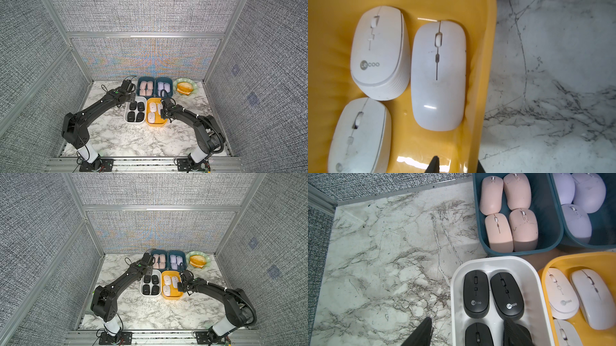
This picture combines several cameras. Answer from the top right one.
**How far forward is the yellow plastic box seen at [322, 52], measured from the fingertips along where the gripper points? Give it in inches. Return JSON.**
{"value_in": 2.5}

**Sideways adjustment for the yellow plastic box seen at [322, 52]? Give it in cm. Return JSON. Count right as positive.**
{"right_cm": -14.1}

